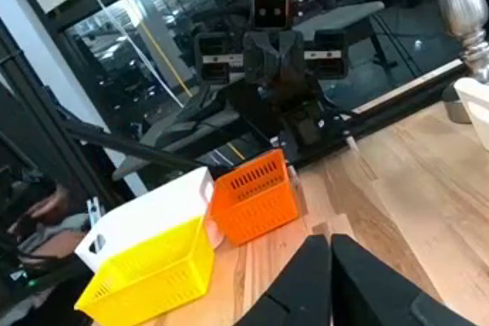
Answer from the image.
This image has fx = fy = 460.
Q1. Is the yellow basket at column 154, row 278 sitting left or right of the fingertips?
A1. From what I can see, left.

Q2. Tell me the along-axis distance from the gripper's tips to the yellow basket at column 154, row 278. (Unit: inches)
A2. 13.4 inches from the fingertips.

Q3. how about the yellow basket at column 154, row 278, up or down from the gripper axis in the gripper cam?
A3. Shift down, then it points at the yellow basket at column 154, row 278.

